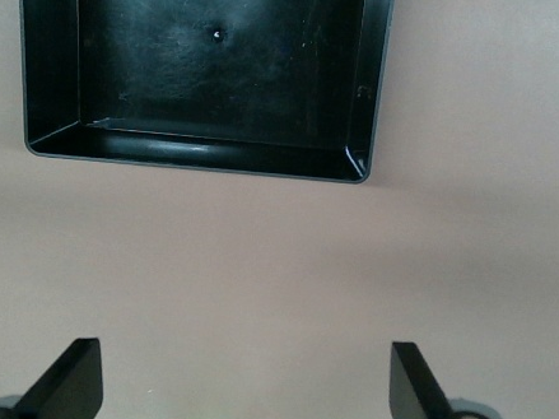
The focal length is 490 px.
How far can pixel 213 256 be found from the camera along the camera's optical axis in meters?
0.589

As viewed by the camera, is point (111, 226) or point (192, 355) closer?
point (111, 226)

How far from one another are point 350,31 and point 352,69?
4.0 cm

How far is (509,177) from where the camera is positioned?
55.2cm

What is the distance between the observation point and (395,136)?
1.775ft

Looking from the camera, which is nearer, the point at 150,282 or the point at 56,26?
the point at 56,26

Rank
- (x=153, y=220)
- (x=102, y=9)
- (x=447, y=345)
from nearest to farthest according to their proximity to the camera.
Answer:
(x=102, y=9) → (x=153, y=220) → (x=447, y=345)

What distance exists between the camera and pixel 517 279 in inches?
23.28

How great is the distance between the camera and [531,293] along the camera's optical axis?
0.597m

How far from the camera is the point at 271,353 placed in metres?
0.629

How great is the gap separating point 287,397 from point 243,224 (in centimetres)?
24.2

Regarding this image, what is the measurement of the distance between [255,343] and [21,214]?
12.56 inches

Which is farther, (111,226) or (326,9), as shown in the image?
(111,226)

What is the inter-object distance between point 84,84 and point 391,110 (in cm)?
33.7

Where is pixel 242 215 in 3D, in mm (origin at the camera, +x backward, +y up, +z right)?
(-573, -7, -43)

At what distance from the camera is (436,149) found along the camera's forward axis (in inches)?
21.43

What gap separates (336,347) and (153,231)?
10.49 inches

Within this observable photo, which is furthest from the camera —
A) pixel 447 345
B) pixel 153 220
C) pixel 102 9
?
pixel 447 345

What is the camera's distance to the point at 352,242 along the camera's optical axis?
0.581 meters

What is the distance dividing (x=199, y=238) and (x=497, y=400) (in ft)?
1.425

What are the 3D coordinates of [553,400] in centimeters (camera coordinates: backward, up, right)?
(-64.4, -24.5, 35.2)

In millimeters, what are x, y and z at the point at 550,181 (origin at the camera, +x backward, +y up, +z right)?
(-553, 32, 308)

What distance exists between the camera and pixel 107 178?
1.844ft
